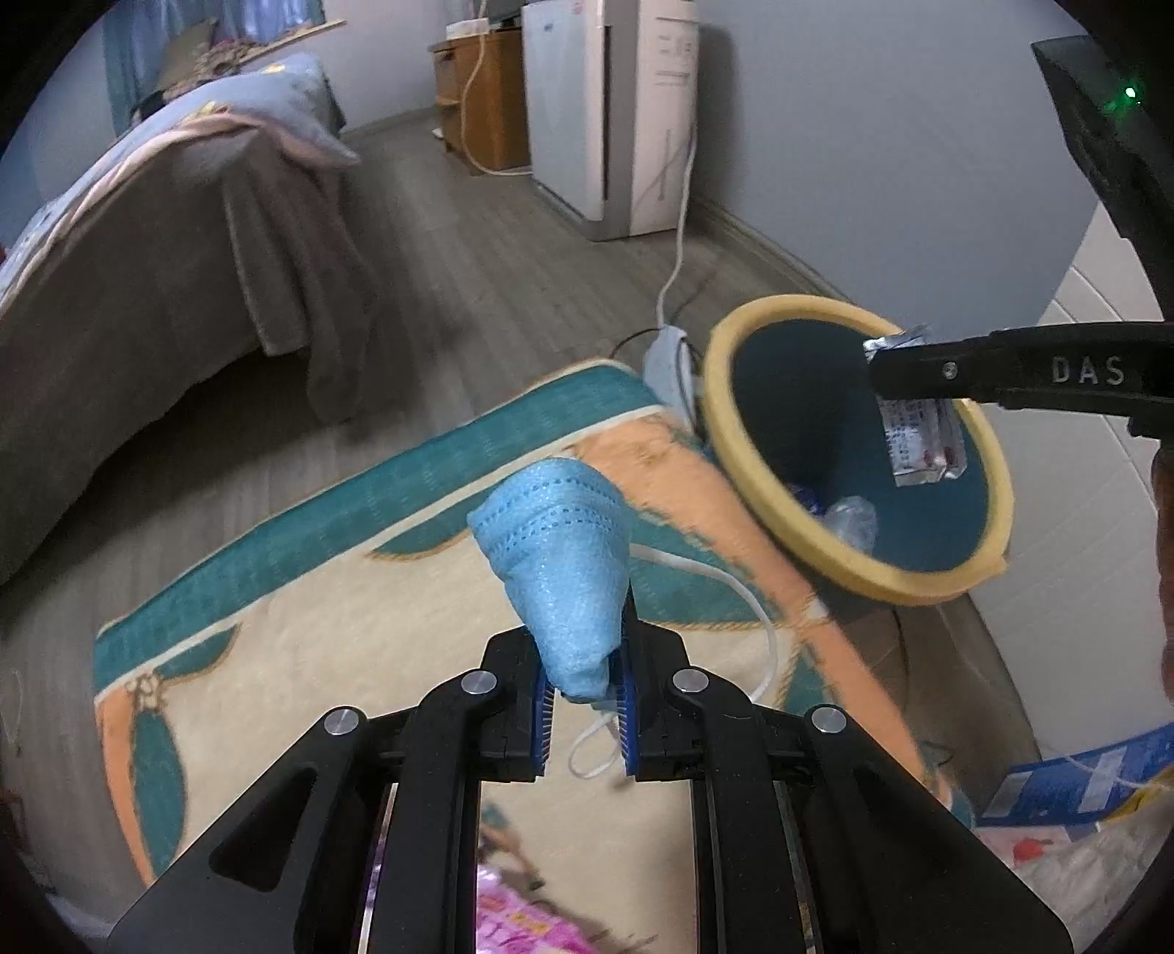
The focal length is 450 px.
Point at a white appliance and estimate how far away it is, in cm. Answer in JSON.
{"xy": [580, 140], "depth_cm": 70.1}
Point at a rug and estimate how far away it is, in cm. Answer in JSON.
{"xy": [365, 594], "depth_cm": 22.5}
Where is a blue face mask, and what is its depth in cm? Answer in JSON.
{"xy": [552, 531], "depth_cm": 8.7}
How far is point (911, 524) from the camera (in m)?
0.34
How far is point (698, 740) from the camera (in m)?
0.06
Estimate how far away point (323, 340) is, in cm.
52.7
